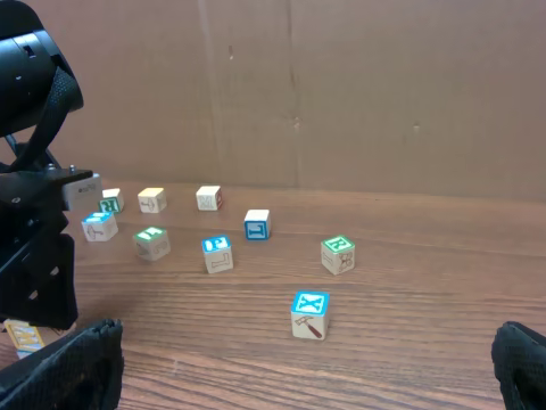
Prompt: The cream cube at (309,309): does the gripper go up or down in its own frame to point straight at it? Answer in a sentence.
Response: For pointing at the cream cube at (309,309), the required vertical shift in the gripper's own frame is down.

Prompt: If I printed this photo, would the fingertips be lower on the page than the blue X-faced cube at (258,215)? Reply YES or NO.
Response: YES.

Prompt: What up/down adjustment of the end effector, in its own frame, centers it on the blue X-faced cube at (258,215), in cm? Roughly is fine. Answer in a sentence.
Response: The up/down move of the end effector in its own frame that lines it up with the blue X-faced cube at (258,215) is 15 centimeters down.

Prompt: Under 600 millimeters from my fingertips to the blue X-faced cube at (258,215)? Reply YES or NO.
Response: YES

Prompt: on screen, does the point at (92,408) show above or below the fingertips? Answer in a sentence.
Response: In the photo, the point at (92,408) is below the fingertips.

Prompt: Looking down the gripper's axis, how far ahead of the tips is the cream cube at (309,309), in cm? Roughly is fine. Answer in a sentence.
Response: The fingertips would draw even with the cream cube at (309,309) after a forward move of 19 centimeters.

